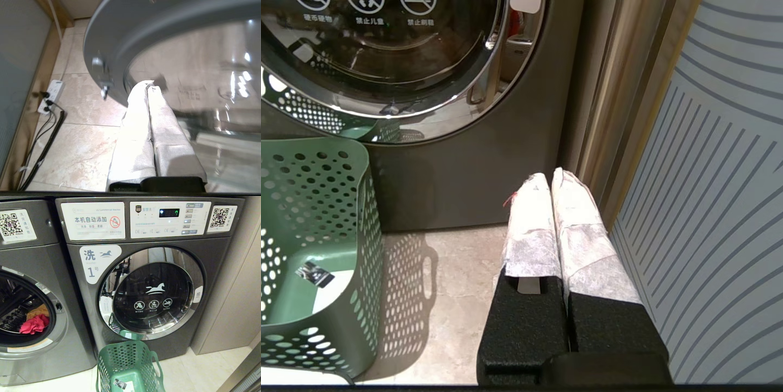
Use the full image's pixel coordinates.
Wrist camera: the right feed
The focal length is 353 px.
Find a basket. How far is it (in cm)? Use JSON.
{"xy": [281, 245], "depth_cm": 76.7}
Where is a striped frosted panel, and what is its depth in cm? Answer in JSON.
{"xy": [759, 191], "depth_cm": 19.8}
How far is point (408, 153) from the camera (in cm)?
70.9
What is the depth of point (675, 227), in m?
0.288
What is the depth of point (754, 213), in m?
0.204
